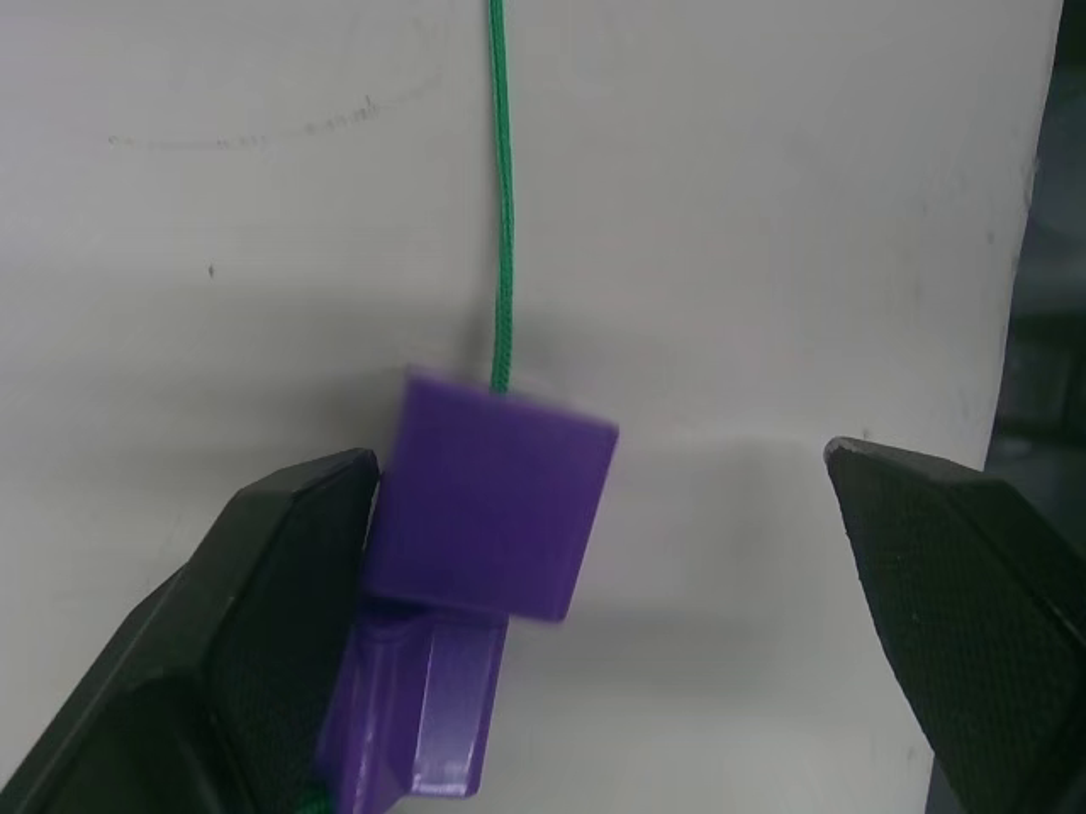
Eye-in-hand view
> Do you know how wide the purple block at 492,484 is?
(A) 2.3 in
(B) 1.1 in
(B) 1.1 in
> Depth estimate for the purple block at 492,484, please.
(A) 5.5 in
(B) 3.4 in
(B) 3.4 in
